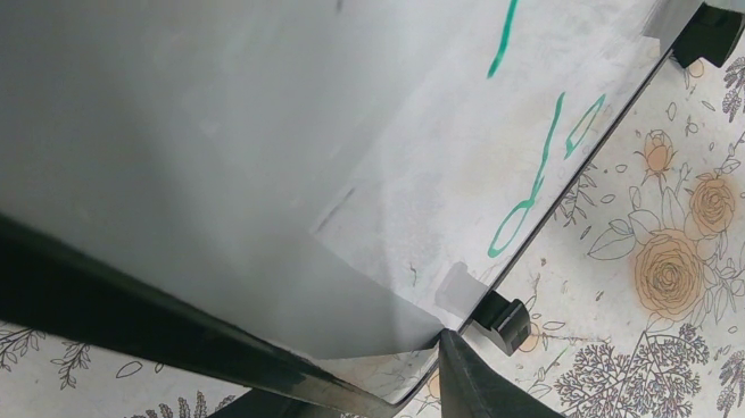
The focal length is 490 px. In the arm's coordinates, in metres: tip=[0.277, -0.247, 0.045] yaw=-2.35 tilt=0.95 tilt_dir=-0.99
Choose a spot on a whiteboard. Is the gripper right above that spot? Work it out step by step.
Whiteboard: at (289, 152)
Going straight down, the gripper lands at: (393, 337)
Gap right in the image ≈ -0.038 m
Gap up in the image ≈ 0.027 m
Image right, in the arm's axes = (cos(yaw), sin(yaw)) = (cos(-2.35), sin(-2.35)) = (-0.703, -0.711)
Image up, in the arm's axes = (-sin(yaw), cos(yaw)) = (0.711, -0.703)
Move = gap right × image right + gap up × image up = -0.038 × (-0.703, -0.711) + 0.027 × (0.711, -0.703) = (0.046, 0.008) m
Target = tip + move = (0.277, -0.247) + (0.046, 0.008) = (0.323, -0.239) m
Distance to move = √(0.046² + 0.008²) = 0.047 m
Lined up (within 0.02 m)? 0.047 ≥ 0.02, so no
